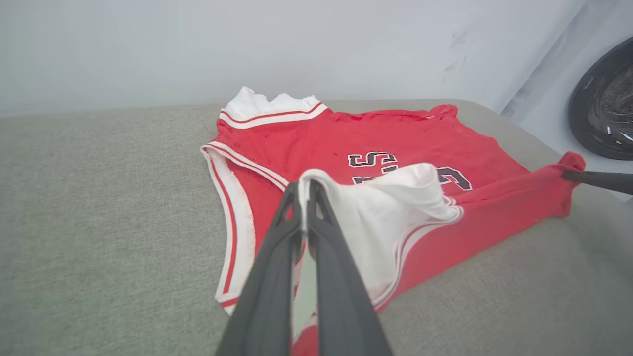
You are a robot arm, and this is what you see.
Prompt: Depth to point column 62, row 289, please. In millimeters, please. No need to be exact.
Response: About 149 millimeters

Prompt: Point column 170, row 186: less than 340 millimeters from camera? Answer yes or no.
Response: Yes

Prompt: Could you estimate how far point column 255, row 135 is from the camera? In millimeters, please. No need to be exact.
Response: About 302 millimeters

Prompt: how far behind point column 145, row 48, depth-wise, is point column 557, row 111? In millimeters, please. No need to be exact.
Response: About 533 millimeters

